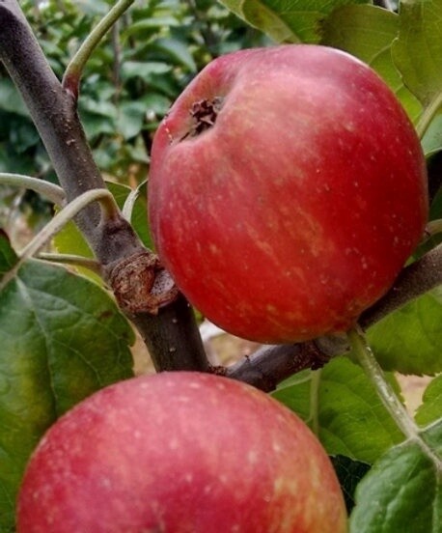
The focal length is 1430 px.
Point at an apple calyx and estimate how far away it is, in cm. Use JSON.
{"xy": [204, 115], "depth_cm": 33.7}
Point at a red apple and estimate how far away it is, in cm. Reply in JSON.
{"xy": [285, 192], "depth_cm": 32.1}
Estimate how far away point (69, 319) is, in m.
0.356
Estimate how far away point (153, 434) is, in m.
0.307
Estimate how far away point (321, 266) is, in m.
0.326
